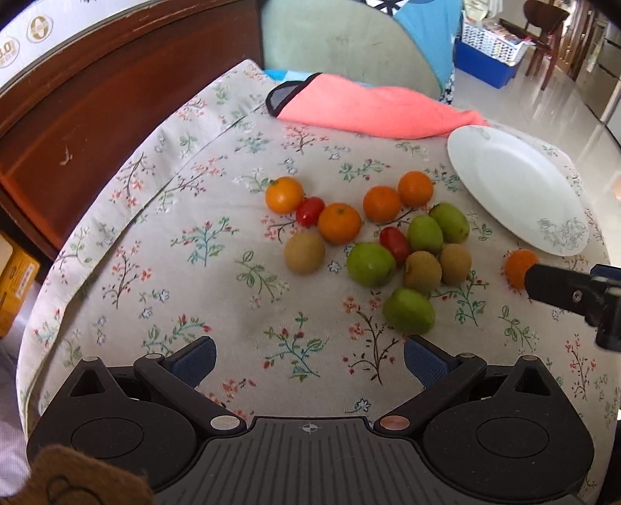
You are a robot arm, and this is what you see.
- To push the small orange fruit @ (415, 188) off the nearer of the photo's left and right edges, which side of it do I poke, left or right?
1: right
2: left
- 2: left
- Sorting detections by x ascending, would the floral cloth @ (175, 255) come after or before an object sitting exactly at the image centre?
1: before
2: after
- 1: before
